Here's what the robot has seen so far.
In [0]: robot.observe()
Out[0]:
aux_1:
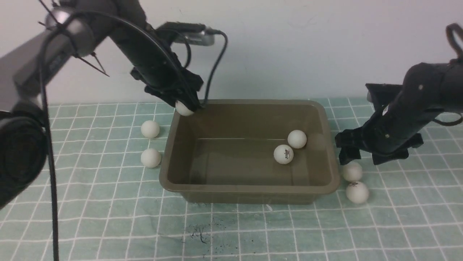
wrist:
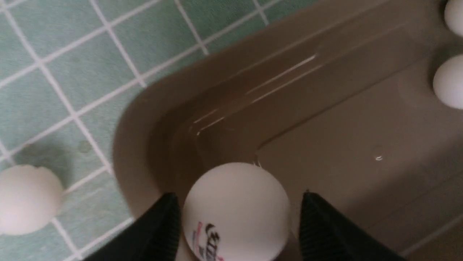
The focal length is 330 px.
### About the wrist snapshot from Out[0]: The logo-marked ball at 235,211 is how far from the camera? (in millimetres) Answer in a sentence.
The camera is separated from the logo-marked ball at 235,211 by 113 mm.

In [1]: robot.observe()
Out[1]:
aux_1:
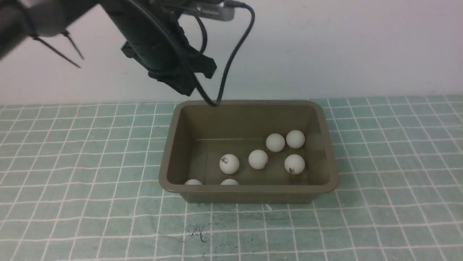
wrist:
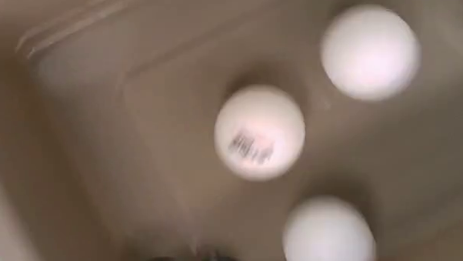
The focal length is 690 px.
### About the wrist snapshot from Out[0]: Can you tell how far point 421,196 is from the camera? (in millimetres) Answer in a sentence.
Looking through the camera, point 421,196 is about 268 mm away.

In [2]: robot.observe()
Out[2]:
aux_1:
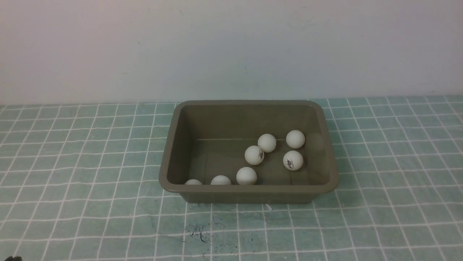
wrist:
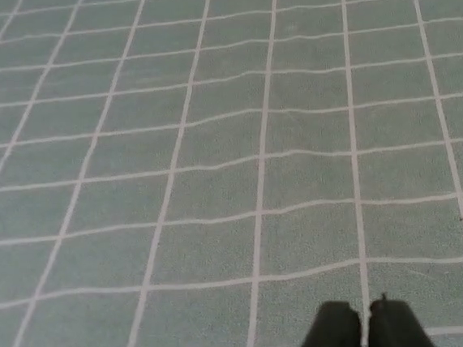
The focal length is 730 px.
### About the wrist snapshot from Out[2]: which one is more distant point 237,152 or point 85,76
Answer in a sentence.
Comparing point 237,152 with point 85,76, the object at greater depth is point 85,76.

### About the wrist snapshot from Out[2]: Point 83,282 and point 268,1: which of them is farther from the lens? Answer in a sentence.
Between point 83,282 and point 268,1, the greater distance from the camera belongs to point 268,1.

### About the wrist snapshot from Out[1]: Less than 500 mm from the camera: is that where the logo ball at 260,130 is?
Yes.

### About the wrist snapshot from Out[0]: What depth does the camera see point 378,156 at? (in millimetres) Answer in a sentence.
Point 378,156 has a depth from the camera of 259 mm.

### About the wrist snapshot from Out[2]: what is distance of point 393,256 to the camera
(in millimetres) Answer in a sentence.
The camera sees point 393,256 at a depth of 304 mm.

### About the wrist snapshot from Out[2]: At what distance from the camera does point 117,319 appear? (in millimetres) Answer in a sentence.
The camera sees point 117,319 at a depth of 307 mm.

